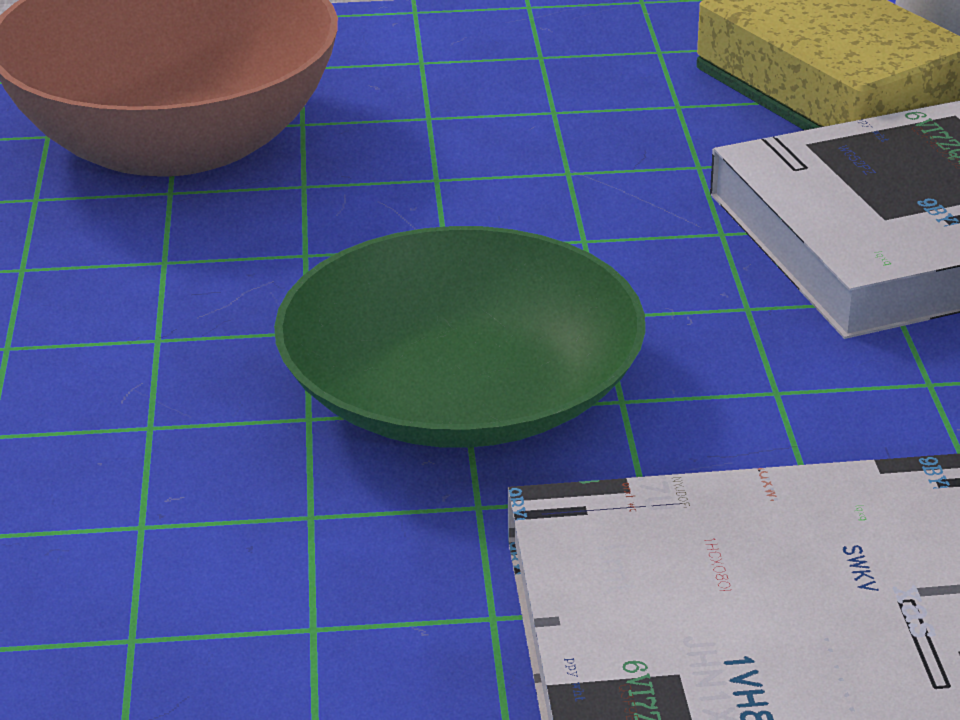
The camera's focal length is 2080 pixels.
Operator: The bowl at (163, 73) is how far from the surface at (223, 29)?
Robot: approx. 3.4 centimeters
Operator: Of the surface at (0, 7) and the surface at (223, 29), which sits deeper in the scene?
Robot: the surface at (0, 7)
Operator: Is the bowl at (163, 73) nearer than 160 centimeters to the camera or not? (Y/N)
Robot: Y
Operator: Estimate depth: the surface at (813, 13).
Robot: approx. 94.6 centimeters
Operator: Tell me how far into the scene the surface at (612, 166) sits, measured from the camera.
Robot: approx. 90.2 centimeters
